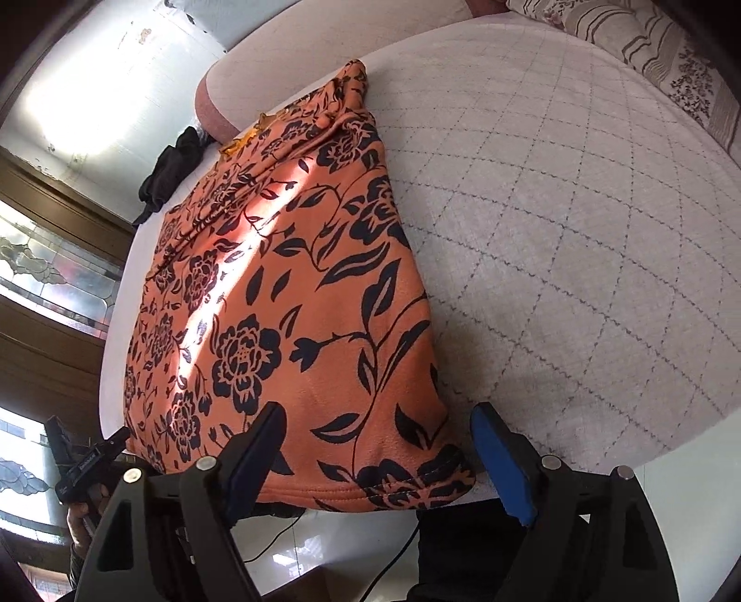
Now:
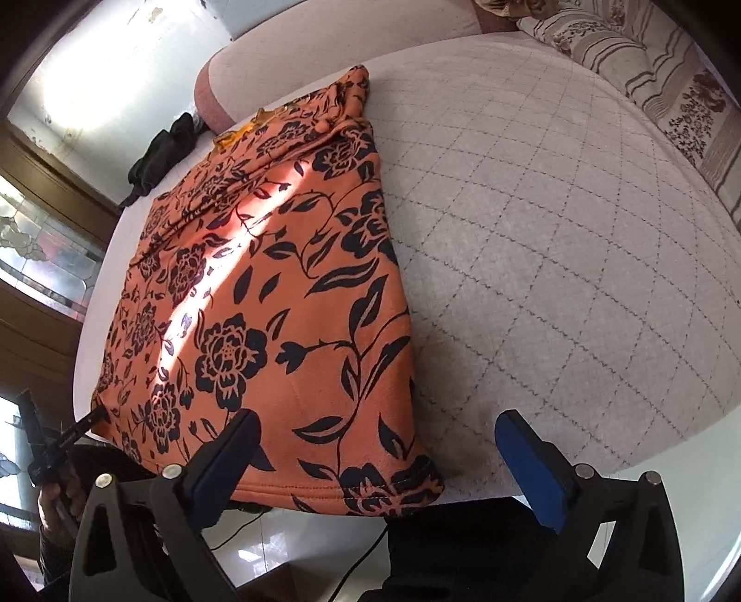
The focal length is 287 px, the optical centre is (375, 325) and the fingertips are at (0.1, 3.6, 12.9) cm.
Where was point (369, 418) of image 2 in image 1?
[387, 411]
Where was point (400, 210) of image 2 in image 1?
[408, 193]
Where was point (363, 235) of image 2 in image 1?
[371, 220]
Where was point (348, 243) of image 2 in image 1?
[356, 231]
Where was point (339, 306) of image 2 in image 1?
[351, 296]
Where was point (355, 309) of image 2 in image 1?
[367, 297]
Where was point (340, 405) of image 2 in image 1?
[357, 401]
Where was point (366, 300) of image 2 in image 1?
[378, 287]
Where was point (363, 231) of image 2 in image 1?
[371, 217]
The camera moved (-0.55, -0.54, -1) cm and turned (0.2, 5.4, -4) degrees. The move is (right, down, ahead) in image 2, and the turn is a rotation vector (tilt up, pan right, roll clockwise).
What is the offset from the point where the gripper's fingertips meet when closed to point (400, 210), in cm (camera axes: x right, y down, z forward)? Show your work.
In image 1: (408, 193)
Lens distortion: too large to triangulate
Depth by eye ≈ 18.5 cm
Right of the camera ≈ 1.7 cm
Down from the camera ≈ -7.9 cm
Offset = (right, down, depth) − fingertips = (1.7, -7.9, 18.5) − (0.1, 3.6, 12.9) = (1.6, -11.5, 5.6) cm
If I closed now, would that point be between the fingertips? no
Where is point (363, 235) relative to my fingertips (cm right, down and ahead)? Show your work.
In image 1: (371, 220)
Lens distortion: too large to triangulate
Depth by eye ≈ 17.0 cm
Right of the camera ≈ -0.8 cm
Down from the camera ≈ -5.6 cm
Offset = (right, down, depth) − fingertips = (-0.8, -5.6, 17.0) − (0.1, 3.6, 12.9) = (-0.9, -9.2, 4.1) cm
If I closed now, would that point be between the fingertips? no
